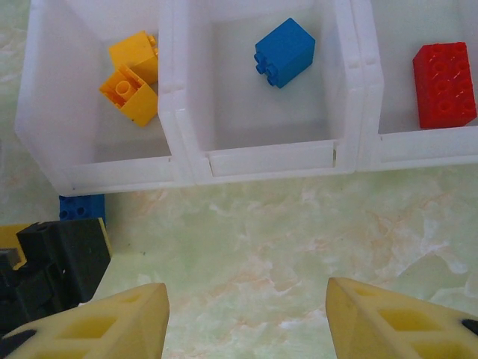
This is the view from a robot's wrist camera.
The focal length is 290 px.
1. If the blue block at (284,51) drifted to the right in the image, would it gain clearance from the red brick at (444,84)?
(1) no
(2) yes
1
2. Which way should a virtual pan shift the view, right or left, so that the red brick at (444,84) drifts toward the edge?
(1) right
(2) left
2
